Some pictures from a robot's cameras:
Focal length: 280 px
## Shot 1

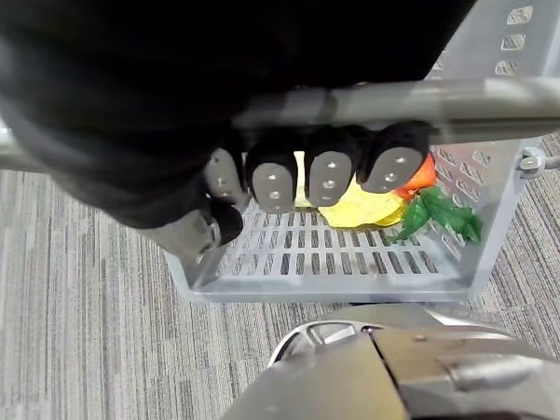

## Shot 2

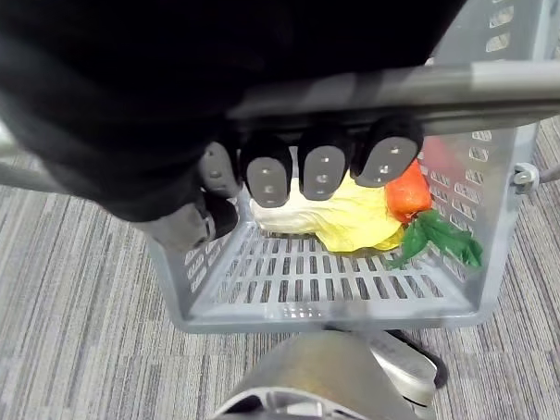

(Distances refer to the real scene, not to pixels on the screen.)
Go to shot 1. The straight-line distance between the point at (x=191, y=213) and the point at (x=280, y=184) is 29 mm.
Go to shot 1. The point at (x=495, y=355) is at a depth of 136 mm.
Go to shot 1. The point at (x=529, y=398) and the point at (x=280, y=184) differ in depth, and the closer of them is the point at (x=280, y=184).
